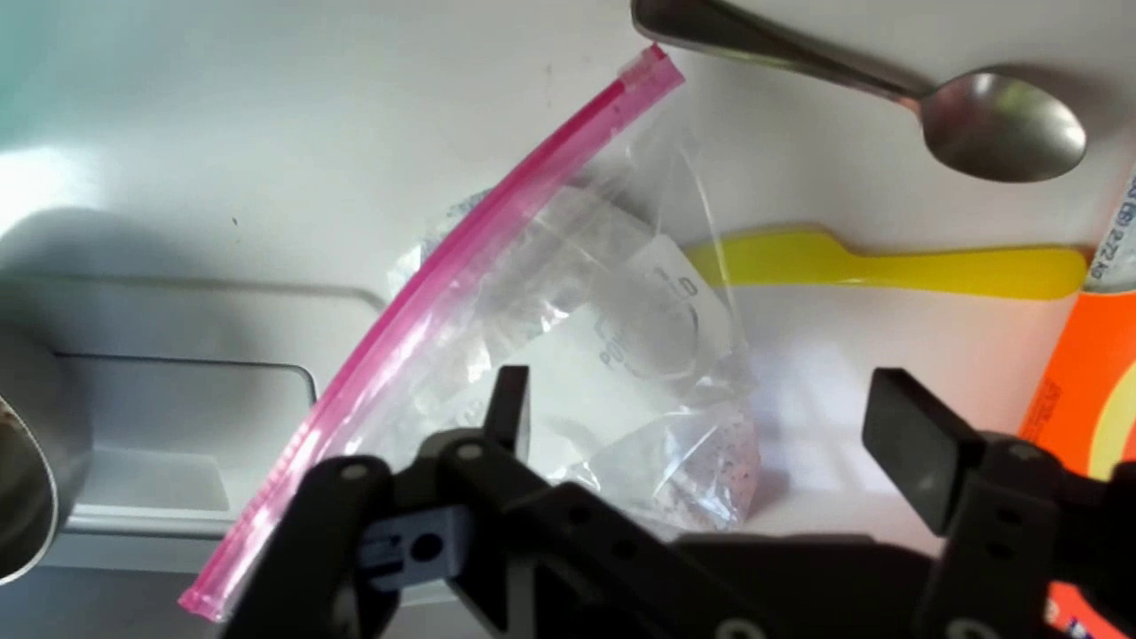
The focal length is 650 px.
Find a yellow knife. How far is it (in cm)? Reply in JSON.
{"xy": [887, 261], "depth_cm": 26.6}
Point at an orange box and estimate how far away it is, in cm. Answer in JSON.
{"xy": [1095, 381], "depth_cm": 26.0}
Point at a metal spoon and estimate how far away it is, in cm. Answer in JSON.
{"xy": [1004, 128], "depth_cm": 23.2}
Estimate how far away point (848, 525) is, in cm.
33.0
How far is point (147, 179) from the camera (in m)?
0.260
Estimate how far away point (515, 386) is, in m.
0.144
